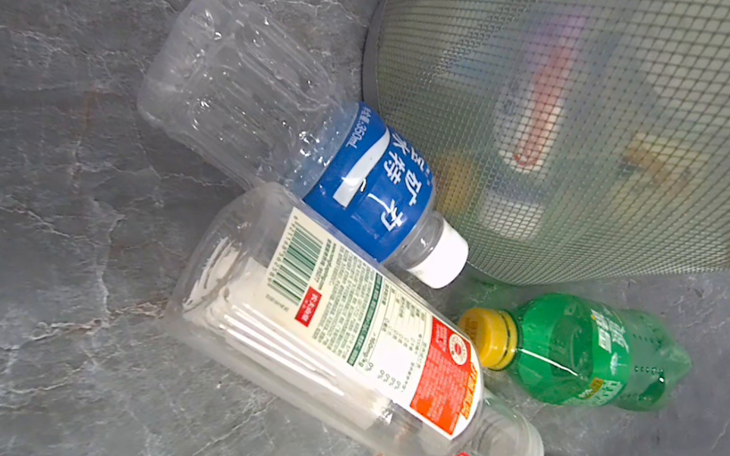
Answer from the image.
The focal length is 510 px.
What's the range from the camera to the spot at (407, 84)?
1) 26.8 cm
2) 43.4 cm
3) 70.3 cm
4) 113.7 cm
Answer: 1
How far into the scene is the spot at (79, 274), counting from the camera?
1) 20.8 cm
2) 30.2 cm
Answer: 1
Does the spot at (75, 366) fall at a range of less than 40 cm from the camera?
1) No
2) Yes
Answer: 2
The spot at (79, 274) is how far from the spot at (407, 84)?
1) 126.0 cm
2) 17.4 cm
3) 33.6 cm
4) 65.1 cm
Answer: 2
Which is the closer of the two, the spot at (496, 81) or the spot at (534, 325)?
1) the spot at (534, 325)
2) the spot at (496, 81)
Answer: 2
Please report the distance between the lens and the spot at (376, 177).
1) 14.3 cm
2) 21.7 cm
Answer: 2
